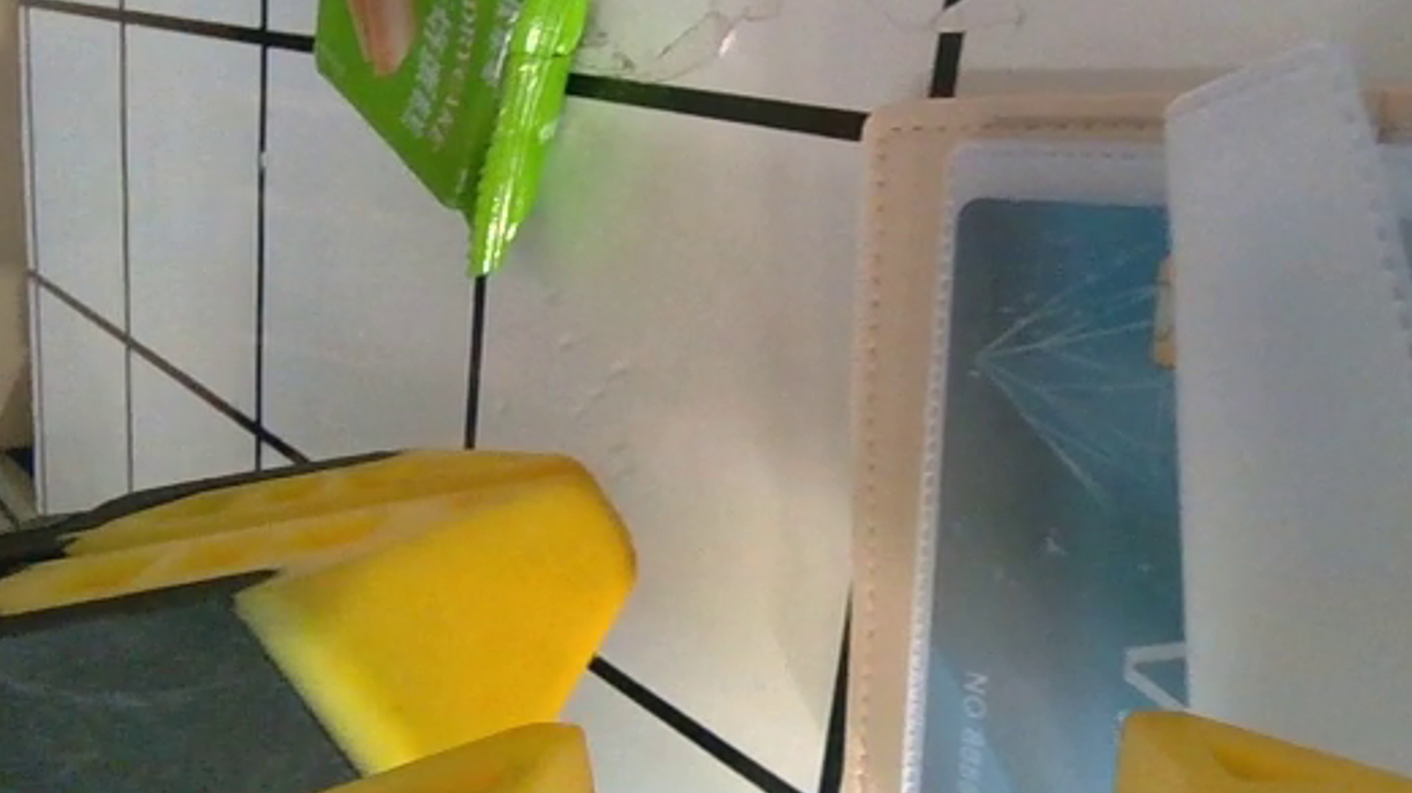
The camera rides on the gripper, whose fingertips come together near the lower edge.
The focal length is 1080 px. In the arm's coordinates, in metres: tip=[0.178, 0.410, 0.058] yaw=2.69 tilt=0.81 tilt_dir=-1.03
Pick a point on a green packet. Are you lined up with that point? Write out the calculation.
Green packet: at (449, 36)
Going straight down, the gripper lands at: (1054, 673)
Gap right in the picture ≈ -0.106 m
Gap up in the picture ≈ 0.088 m
Picture right, in the arm's axes = (cos(yaw), sin(yaw)) = (cos(2.69), sin(2.69)) = (-0.900, 0.436)
Picture up, in the arm's axes = (-sin(yaw), cos(yaw)) = (-0.436, -0.900)
Move = gap right × picture right + gap up × picture up = -0.106 × (-0.900, 0.436) + 0.088 × (-0.436, -0.900) = (0.057, -0.125) m
Target = tip + move = (0.178, 0.410) + (0.057, -0.125) = (0.235, 0.285) m
Distance to move = √(0.057² + (-0.125)²) = 0.137 m
Lined up (within 0.02 m)? 0.137 ≥ 0.02, so no
